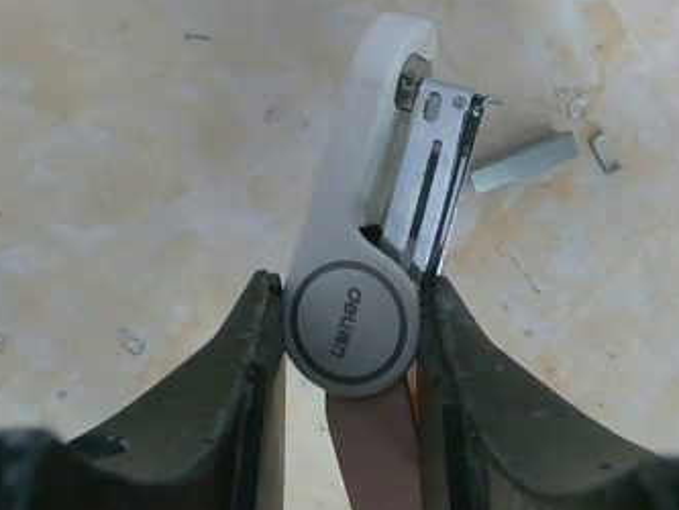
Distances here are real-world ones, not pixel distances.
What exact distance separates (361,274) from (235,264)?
11.1cm

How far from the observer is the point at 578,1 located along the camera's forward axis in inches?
9.59

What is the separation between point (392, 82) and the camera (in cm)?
13.3

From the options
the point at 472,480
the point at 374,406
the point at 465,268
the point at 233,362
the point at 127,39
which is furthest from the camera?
the point at 465,268

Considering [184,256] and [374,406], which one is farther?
[184,256]

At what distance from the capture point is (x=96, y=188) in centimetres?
23.0

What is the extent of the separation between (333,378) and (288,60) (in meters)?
0.124

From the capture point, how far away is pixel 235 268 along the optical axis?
0.240 meters

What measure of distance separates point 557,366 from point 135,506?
0.230m

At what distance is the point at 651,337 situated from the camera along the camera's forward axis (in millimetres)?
264

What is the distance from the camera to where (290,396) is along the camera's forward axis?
0.816ft

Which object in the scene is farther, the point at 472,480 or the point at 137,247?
the point at 137,247

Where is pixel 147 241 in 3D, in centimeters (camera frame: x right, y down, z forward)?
(-5.6, -0.4, 23.5)

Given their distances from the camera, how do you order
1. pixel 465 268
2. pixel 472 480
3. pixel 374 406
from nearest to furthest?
pixel 472 480, pixel 374 406, pixel 465 268

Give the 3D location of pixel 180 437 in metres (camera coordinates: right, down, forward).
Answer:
(-0.015, 0.017, 0.078)

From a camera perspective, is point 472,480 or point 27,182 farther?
point 27,182

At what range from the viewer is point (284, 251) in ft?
0.792

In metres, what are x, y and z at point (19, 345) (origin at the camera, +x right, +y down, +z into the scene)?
(-0.092, 0.026, 0.234)

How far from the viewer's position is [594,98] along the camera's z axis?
249mm

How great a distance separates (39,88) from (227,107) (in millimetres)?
53

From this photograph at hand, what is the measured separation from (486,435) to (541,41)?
0.193 metres

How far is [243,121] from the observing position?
0.234 m

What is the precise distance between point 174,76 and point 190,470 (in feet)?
0.602
